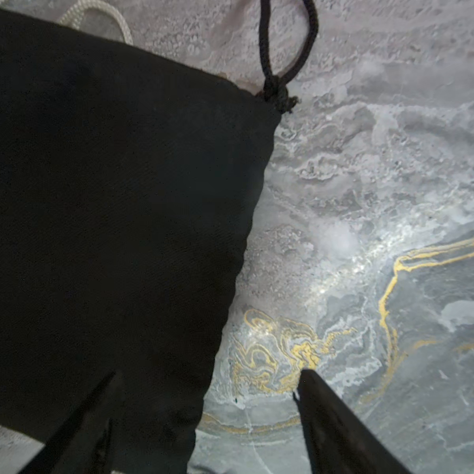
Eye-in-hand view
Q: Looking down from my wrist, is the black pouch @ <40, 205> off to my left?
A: Yes.
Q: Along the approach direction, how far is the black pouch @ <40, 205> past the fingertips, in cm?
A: 5.3
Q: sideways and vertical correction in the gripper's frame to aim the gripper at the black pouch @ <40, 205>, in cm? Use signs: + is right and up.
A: -7.9, 4.3
